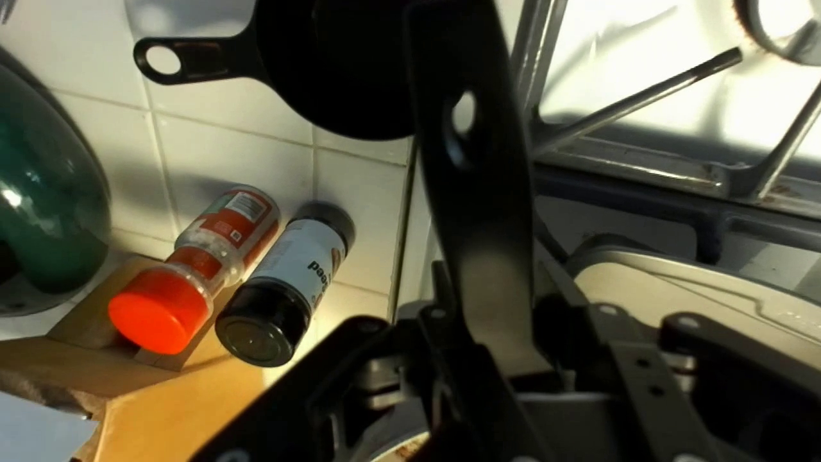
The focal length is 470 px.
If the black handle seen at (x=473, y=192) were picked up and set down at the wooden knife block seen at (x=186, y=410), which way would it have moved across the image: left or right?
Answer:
Left
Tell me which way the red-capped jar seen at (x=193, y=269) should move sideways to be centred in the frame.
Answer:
Right
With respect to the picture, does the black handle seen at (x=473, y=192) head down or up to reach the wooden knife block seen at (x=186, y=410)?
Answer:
Down
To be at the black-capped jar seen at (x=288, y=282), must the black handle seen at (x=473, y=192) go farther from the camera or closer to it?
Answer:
Farther
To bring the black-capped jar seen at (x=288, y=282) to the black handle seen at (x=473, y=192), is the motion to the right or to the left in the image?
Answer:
Right
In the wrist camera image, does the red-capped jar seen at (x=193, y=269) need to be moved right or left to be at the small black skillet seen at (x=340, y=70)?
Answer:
Right
